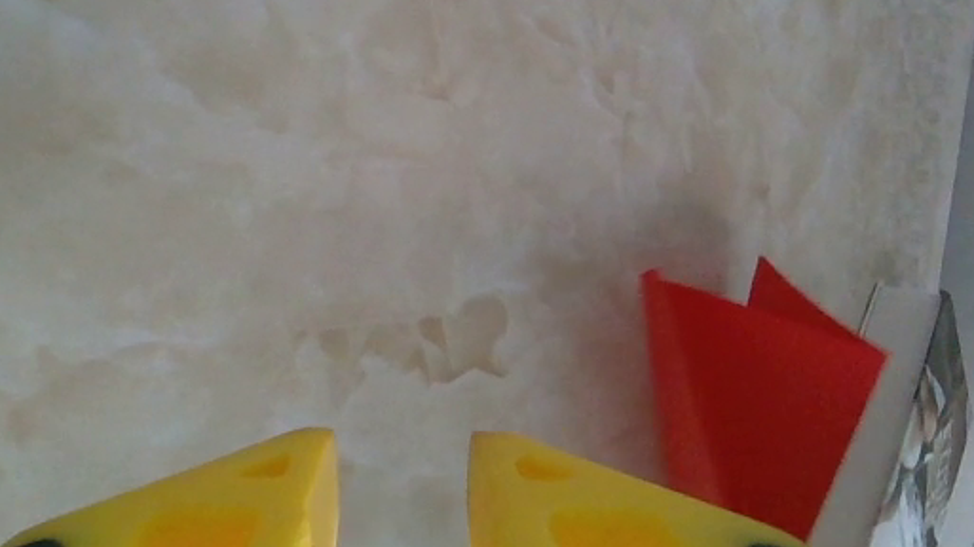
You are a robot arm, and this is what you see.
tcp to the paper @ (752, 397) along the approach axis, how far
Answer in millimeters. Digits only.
137

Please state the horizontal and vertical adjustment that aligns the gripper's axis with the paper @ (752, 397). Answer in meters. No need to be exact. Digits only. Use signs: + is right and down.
(0.12, 0.11)

